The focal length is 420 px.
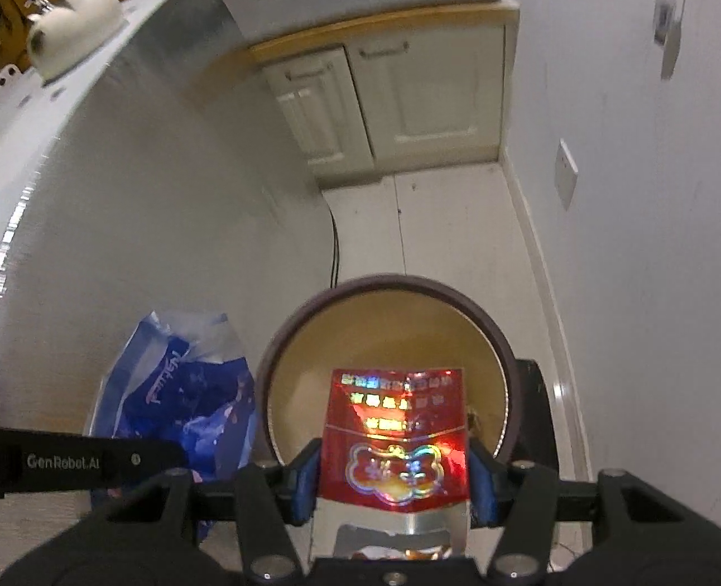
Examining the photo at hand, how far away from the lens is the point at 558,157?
0.682 metres

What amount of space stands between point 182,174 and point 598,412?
2.489 feet

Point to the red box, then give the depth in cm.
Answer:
(395, 438), 12.5 cm

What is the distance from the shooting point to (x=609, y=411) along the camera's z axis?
579 mm

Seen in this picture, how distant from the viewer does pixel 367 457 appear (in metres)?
0.121

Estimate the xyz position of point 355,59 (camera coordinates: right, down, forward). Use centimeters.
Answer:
(-2.3, -52.5, 82.6)

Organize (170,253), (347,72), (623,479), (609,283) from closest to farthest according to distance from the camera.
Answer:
1. (623,479)
2. (170,253)
3. (609,283)
4. (347,72)

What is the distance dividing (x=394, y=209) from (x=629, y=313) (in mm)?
739

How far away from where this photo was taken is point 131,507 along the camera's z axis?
0.224 feet

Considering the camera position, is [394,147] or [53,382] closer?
[53,382]

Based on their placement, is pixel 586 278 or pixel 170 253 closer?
pixel 170 253

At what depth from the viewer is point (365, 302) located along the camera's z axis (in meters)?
0.436

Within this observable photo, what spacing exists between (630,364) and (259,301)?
56.9 centimetres

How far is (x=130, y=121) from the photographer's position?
1.273 ft

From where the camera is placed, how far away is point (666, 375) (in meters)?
0.397

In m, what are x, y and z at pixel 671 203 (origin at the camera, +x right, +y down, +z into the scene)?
(0.330, -0.109, 0.351)

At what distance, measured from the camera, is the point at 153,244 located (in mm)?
414

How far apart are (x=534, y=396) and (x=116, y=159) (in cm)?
64.9
